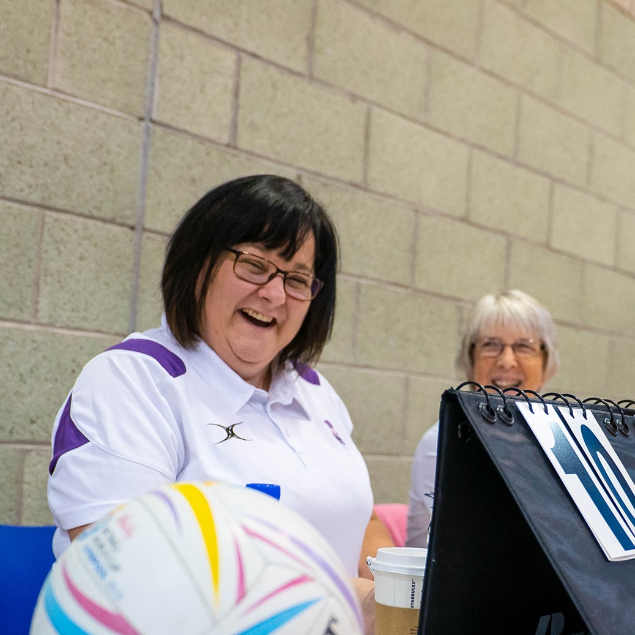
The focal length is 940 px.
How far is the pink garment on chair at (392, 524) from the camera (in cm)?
224.2
